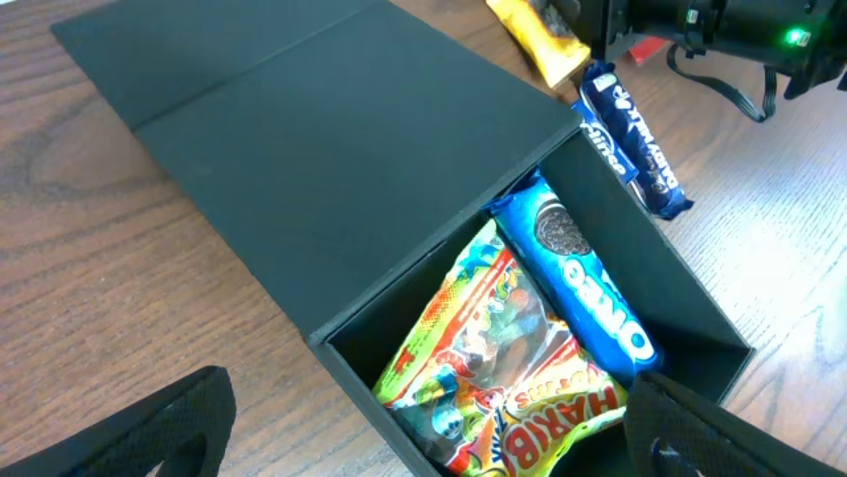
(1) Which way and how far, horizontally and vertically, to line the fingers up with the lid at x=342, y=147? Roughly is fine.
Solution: left by 5 cm, up by 1 cm
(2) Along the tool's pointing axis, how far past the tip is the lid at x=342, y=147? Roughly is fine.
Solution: 17 cm
